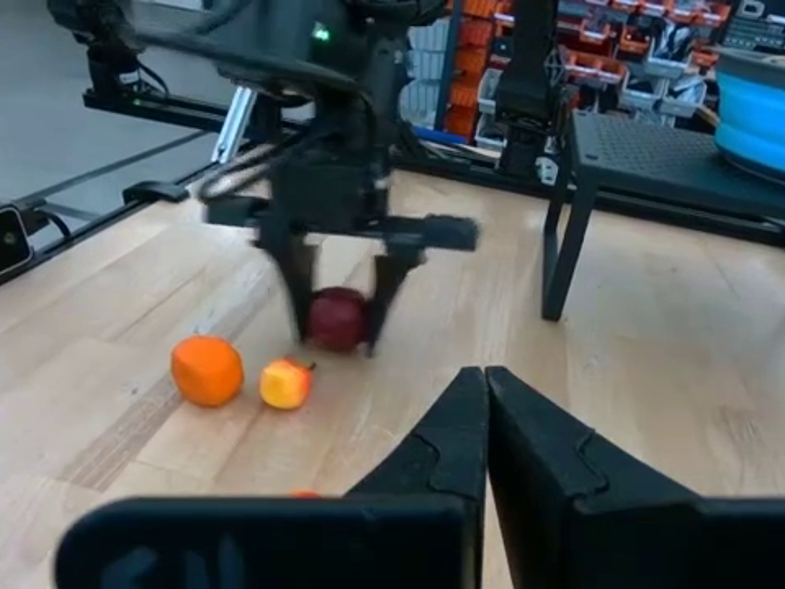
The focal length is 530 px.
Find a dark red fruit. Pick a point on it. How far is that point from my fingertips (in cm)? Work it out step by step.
Where the fingertips would meet: at (481, 387), depth: about 10.9 cm
Dark red fruit: at (337, 308), depth: about 36.2 cm
Ahead = object depth - fingertip depth = 36.2 - 10.9 = 25.3 cm
Right of the fingertips: about -7.4 cm
Down from the fingertips: about -1.1 cm
Straight-line distance = sqrt(ahead^2 + right^2 + down^2) = sqrt(25.3^2 + (-7.4)^2 + (-1.1)^2) = 26.4 cm
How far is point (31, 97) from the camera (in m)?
3.361
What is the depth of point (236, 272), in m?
0.451
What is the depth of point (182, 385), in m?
0.307
